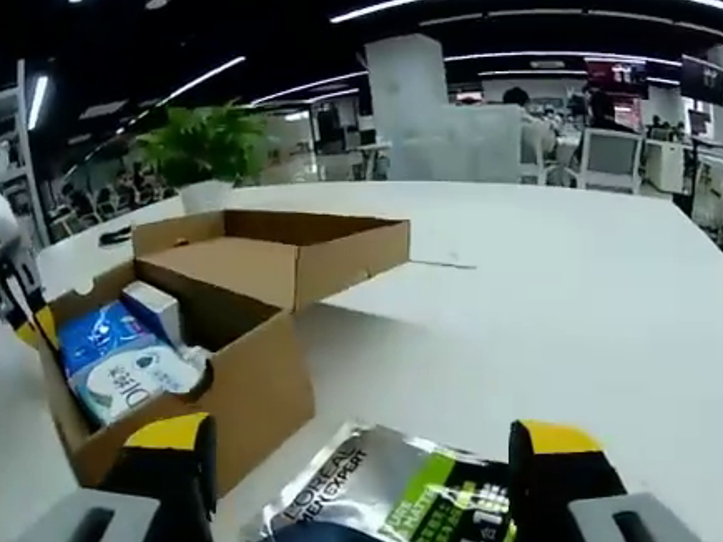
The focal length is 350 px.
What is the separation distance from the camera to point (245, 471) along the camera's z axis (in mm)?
197

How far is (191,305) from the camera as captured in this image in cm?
30.0

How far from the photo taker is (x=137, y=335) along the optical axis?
0.880 ft

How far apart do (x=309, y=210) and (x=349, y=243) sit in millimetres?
678

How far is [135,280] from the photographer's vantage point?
383 millimetres

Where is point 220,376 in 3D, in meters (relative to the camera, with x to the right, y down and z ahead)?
(-0.077, 0.059, 0.176)

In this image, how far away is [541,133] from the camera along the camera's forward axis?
2.159m

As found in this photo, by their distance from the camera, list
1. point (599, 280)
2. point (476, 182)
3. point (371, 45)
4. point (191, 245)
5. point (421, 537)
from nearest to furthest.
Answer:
point (421, 537) → point (599, 280) → point (191, 245) → point (476, 182) → point (371, 45)

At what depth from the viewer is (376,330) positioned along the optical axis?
0.353 meters

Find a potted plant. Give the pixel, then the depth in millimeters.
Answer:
(206,143), 771 millimeters

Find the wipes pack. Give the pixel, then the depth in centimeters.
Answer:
(122, 369), 20.8 centimeters

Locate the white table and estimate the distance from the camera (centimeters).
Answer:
(589, 308), 32.7 centimeters

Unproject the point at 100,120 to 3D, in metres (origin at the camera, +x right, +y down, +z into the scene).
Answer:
(-4.229, -2.444, 4.138)

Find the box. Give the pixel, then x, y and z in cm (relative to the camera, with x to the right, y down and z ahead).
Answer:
(241,401), at (-7.1, 7.8, 19.0)

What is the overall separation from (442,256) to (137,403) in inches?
17.18

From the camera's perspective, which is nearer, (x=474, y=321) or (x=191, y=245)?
(x=474, y=321)

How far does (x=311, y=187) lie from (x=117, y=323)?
106.0cm

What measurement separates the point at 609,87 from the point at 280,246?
3439 millimetres

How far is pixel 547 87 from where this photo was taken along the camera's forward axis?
420.4 centimetres

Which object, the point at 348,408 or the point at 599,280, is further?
the point at 599,280

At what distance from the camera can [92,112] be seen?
379.7 cm
